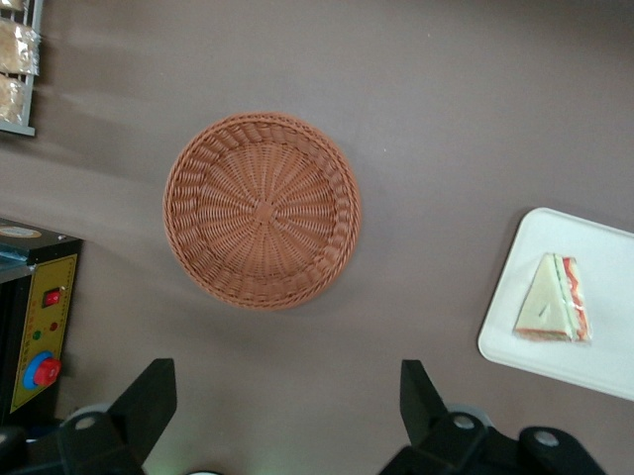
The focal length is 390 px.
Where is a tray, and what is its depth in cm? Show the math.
Location: (599, 365)
Endpoints: (553, 377), (597, 224)
Apparent span = sqrt((597 - 553)^2 + (377 - 224)^2) = 159 px
Real span ≈ 26.7 cm
Depth = focal length * real span / apparent span = 390 * 26.7 / 159 = 65.5 cm
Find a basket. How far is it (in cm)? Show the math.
Location: (263, 203)
Endpoints: (163, 211), (360, 211)
Apparent span = 360 - 163 = 197 px
Real span ≈ 28.9 cm
Depth = focal length * real span / apparent span = 390 * 28.9 / 197 = 57.2 cm
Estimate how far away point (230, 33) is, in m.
0.58
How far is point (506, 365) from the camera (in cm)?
65.1
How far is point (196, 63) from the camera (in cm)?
59.0
